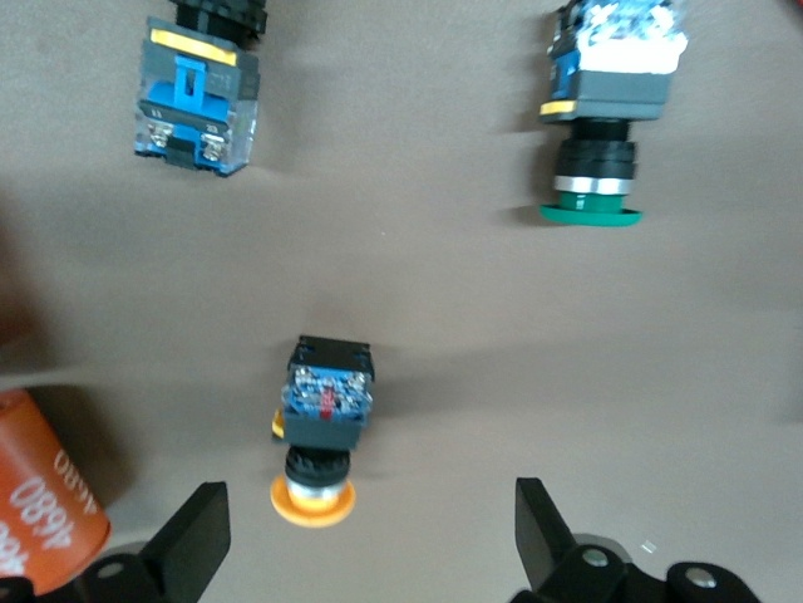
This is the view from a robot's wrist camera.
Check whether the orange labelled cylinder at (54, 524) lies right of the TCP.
no
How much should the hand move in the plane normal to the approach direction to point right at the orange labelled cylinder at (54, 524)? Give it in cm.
left by 14 cm, then down by 3 cm
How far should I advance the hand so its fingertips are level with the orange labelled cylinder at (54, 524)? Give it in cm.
approximately 4 cm
